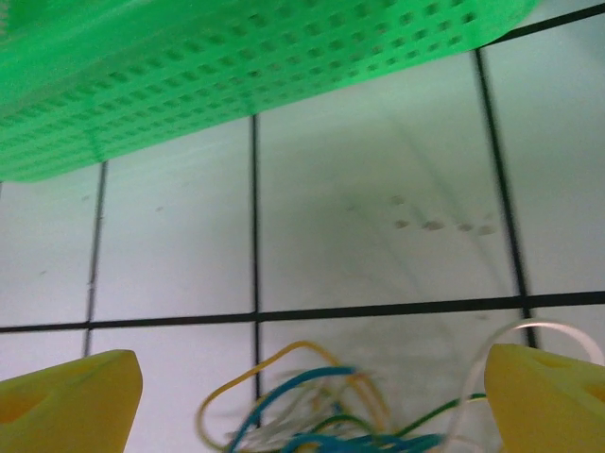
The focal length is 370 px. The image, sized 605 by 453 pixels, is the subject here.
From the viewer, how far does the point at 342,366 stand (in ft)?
0.457

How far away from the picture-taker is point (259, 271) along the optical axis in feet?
0.530

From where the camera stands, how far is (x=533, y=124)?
131mm

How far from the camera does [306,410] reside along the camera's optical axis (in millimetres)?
141

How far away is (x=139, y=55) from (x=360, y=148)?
8.8cm

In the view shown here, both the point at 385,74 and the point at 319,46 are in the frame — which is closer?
the point at 319,46

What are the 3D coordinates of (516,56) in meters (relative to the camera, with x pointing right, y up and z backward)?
(0.080, 0.065, -0.139)

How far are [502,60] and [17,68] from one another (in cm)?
15.5

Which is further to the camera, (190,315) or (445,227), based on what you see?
(190,315)

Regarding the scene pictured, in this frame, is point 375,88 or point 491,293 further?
point 375,88

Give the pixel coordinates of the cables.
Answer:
(325, 373)

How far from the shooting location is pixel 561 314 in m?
0.117

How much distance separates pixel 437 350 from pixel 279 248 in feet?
0.239

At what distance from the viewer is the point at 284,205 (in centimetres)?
16.4

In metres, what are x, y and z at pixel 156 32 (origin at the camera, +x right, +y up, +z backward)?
(-0.032, 0.044, -0.082)

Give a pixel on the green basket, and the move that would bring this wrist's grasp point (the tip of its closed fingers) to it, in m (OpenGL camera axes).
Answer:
(236,66), offset (-0.024, 0.090, -0.032)

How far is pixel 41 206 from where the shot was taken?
230mm

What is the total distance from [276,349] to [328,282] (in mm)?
35

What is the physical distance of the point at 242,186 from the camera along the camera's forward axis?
0.174 m
